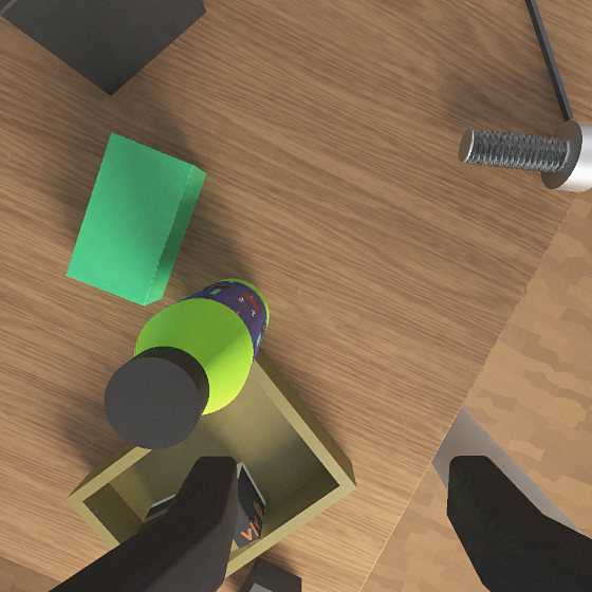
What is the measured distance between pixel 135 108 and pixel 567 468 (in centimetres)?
147.4

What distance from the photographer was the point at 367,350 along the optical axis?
0.28 metres

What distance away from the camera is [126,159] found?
235mm

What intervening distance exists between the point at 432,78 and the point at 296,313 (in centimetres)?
16.9

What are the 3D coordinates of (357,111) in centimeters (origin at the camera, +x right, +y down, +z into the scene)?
(3.8, -11.5, 26.1)

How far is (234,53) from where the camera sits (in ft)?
0.84

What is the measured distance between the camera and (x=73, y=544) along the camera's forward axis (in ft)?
1.00

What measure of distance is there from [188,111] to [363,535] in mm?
311

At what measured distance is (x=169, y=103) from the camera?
0.859 feet

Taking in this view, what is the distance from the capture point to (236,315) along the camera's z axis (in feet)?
0.61

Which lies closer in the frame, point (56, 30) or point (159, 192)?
point (56, 30)

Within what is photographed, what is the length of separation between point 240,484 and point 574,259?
1.22 meters

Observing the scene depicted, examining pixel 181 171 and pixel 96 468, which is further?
pixel 96 468

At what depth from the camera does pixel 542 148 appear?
0.775 ft

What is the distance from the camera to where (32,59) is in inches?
10.22

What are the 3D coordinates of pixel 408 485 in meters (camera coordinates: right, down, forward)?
(0.079, 0.133, 0.295)

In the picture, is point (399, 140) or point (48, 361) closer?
point (399, 140)
